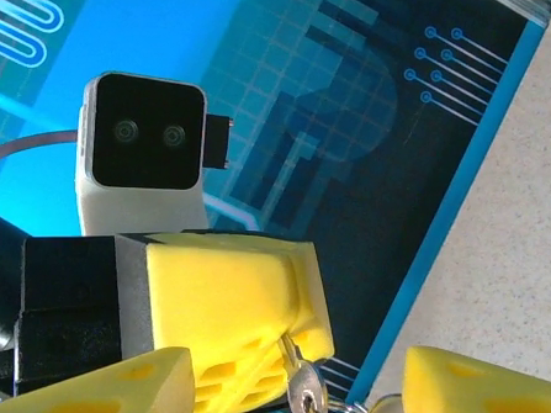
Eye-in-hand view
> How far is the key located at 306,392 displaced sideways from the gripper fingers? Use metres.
0.002m right
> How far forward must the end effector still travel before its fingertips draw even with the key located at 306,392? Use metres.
about 0.006m
